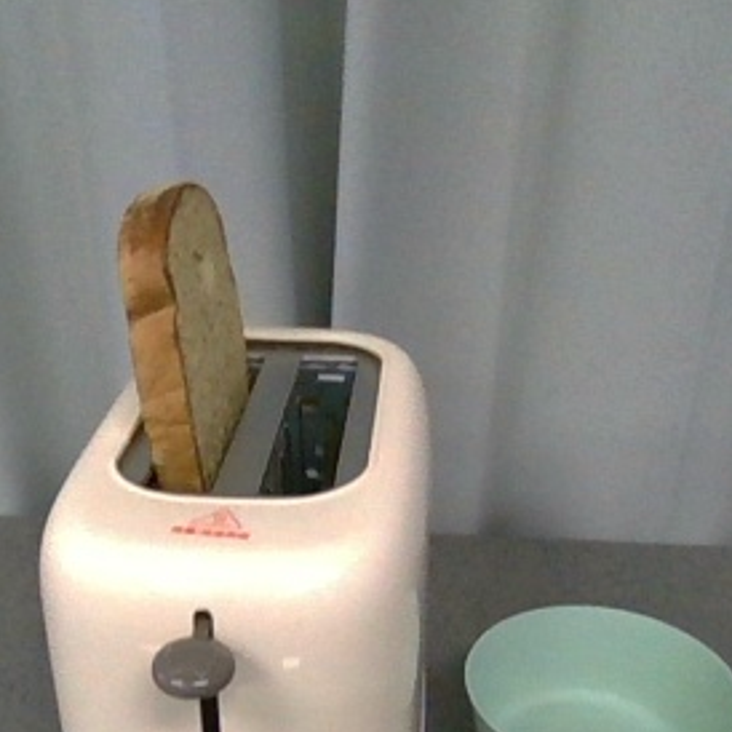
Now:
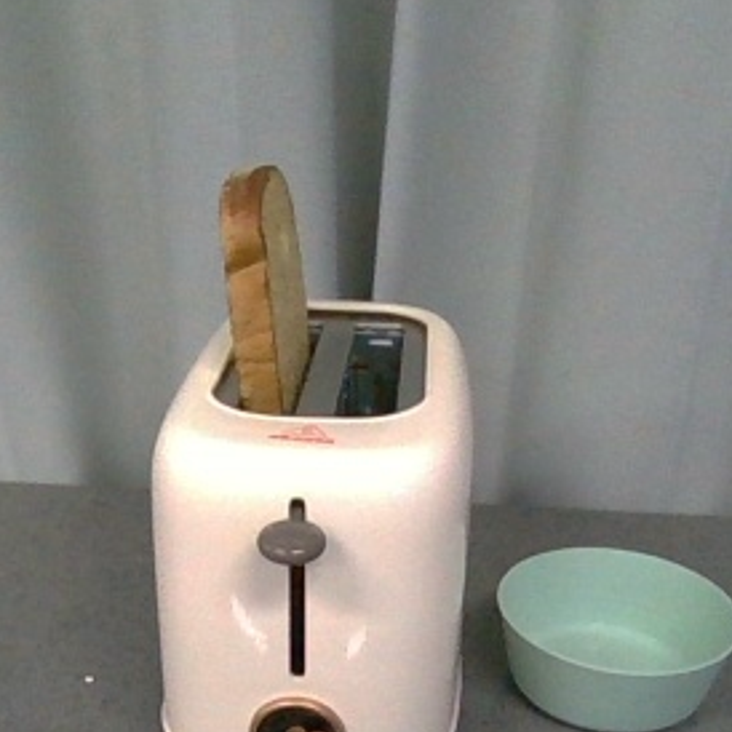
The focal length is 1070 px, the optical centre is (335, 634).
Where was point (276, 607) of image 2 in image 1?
[187, 727]
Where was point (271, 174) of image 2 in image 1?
[185, 196]
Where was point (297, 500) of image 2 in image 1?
[203, 613]
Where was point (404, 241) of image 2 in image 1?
[365, 249]
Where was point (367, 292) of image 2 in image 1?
[325, 304]
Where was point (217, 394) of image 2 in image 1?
[122, 466]
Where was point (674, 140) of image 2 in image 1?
[671, 131]
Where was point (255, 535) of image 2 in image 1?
[152, 658]
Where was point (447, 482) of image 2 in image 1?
[385, 579]
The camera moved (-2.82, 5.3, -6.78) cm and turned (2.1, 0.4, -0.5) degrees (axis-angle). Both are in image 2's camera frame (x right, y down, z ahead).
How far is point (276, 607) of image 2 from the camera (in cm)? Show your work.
Same point in image 1: (187, 727)
Lens distortion: small
With the camera's turn undone = (187, 727) rotated by (-2.1, -0.4, 0.5) degrees = (178, 765)
Disparity in y = 765 - 607 = 158 px
Pixels from centre = 765 - 634 = 131 px
Depth = (focal length * move down - pixels from centre * move ahead) / disparity = (1070 * 5.3 - 131 * (-6.78)) / 158 = (5671 - (-888.18)) / 158 = 6559.18 / 158 = 41.5 cm
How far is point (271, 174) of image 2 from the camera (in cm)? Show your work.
Same point in image 1: (185, 196)
Lens distortion: small
With the camera's turn undone = (185, 196) rotated by (-2.1, -0.4, 0.5) degrees = (183, 239)
Disparity in x = 183 - 271 = -88 px
Pixels from centre = 183 - 335 = -152 px
Depth = (focal length * move right - pixels from centre * move ahead) / disparity = (1070 * (-2.82) - (-152) * (-6.78)) / (-88) = (-3017.4 - 1030.56) / (-88) = -4047.96 / (-88) = 46.0 cm
